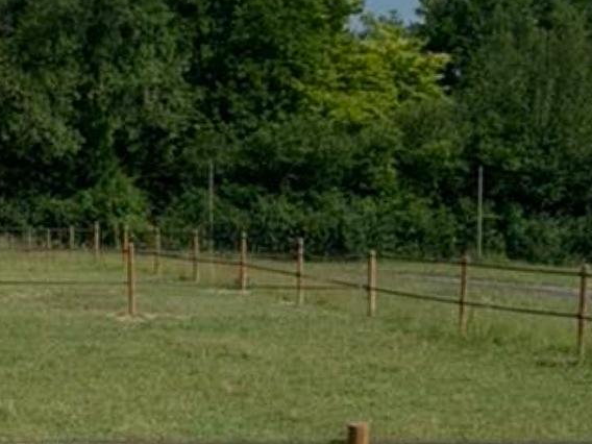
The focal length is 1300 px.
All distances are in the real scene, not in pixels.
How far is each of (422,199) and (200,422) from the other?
34050 mm

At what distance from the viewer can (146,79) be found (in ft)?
141

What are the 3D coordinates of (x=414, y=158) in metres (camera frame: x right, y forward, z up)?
(3.81, 44.46, 2.08)

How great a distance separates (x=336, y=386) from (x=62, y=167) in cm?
3193

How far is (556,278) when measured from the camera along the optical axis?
116 ft

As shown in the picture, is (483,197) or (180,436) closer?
(180,436)

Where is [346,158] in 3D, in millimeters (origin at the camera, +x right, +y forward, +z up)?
(1604, 44066, 2081)

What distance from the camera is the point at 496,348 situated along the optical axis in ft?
50.0

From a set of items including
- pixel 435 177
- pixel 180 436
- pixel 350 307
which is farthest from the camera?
pixel 435 177

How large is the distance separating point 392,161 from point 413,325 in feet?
88.9

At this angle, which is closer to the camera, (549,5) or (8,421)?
(8,421)

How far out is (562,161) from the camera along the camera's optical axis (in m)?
43.8

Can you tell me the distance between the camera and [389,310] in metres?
20.1

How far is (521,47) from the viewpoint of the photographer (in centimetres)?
5114

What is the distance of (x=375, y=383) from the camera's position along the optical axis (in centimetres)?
1246

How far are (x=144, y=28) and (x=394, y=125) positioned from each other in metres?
9.24

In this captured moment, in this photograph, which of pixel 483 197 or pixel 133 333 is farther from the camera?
pixel 483 197

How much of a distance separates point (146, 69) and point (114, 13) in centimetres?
213

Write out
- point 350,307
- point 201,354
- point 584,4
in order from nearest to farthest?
point 201,354, point 350,307, point 584,4

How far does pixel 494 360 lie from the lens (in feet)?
47.6

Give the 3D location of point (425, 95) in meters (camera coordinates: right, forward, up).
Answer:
(4.99, 53.19, 4.99)

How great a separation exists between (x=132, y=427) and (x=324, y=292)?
1361cm

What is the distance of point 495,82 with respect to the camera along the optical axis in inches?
1891
